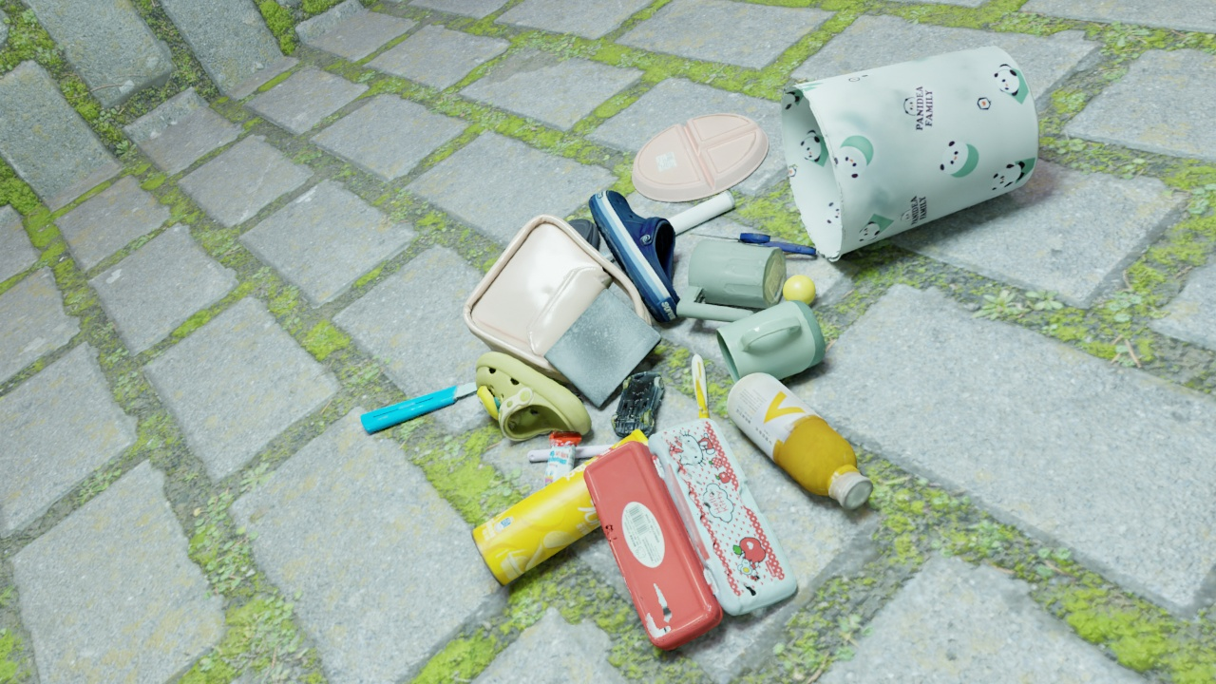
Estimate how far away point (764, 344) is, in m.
0.952
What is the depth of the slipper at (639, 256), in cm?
119.8
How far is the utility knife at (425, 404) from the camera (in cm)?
119.3
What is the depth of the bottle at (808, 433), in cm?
90.4
